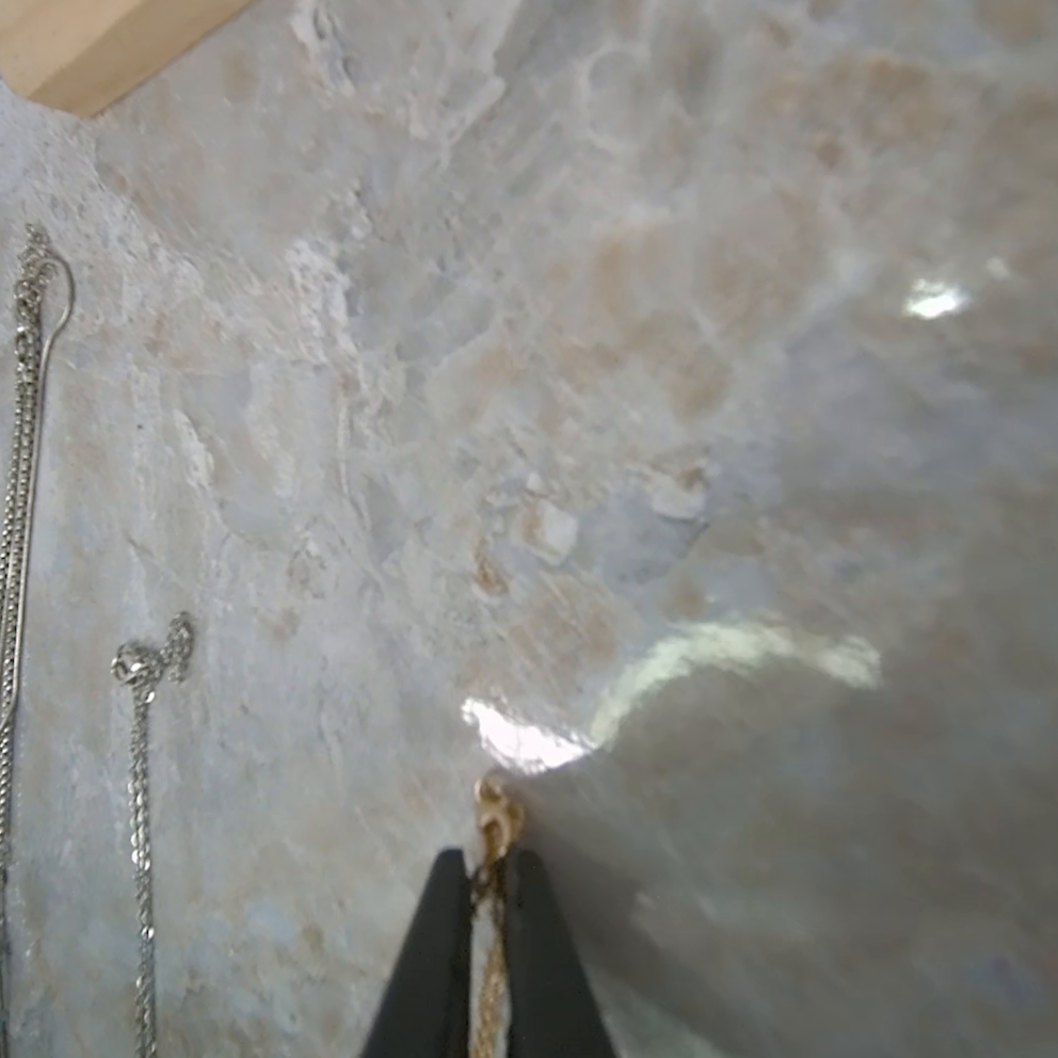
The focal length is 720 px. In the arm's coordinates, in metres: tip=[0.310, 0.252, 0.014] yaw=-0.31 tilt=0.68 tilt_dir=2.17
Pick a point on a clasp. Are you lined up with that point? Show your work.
Clasp: at (496, 815)
Spot straight below the gripper: (502, 887)
Gap right in the picture ≈ -0.003 m
Gap up in the picture ≈ 0.007 m
Picture right, in the arm's axes = (cos(yaw), sin(yaw)) = (cos(-0.31), sin(-0.31)) = (0.952, -0.305)
Picture up, in the arm's axes = (-sin(yaw), cos(yaw)) = (0.305, 0.952)
Move = gap right × picture right + gap up × picture up = -0.003 × (0.952, -0.305) + 0.007 × (0.305, 0.952) = (-0.001, 0.008) m
Goal = tip + move = (0.310, 0.252) + (-0.001, 0.008) = (0.309, 0.260) m
Length of the move = √((-0.001)² + 0.008²) = 0.008 m
Lined up (within 0.02 m)? 0.008 < 0.02, so yes
